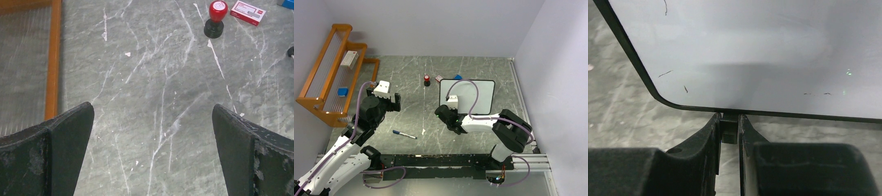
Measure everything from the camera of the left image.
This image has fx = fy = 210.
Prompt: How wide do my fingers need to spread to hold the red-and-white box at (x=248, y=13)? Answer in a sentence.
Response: The true width of the red-and-white box at (x=248, y=13) is 1.6 inches.

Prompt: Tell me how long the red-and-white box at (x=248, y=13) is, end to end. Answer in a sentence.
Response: Physically, the red-and-white box at (x=248, y=13) is about 2.7 inches in length.

